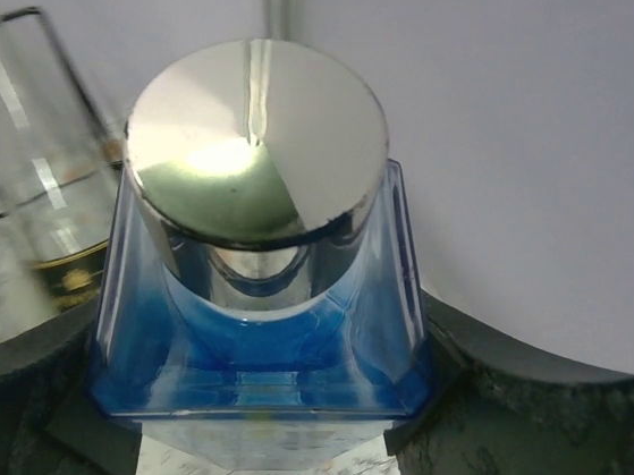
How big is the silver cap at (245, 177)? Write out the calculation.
Physical size ≈ 4.3 cm
Edges: (205, 296), (290, 44)
Size in the image = √((290 - 205)² + (296 - 44)²) = 266 px
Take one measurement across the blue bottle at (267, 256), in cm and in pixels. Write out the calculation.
Physical size ≈ 6.1 cm
Edges: (112, 231), (417, 281)
Size in the image = √((417 - 112)² + (281 - 231)²) = 309 px
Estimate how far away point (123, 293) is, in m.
0.093
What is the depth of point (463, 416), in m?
0.074
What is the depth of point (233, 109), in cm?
7.4
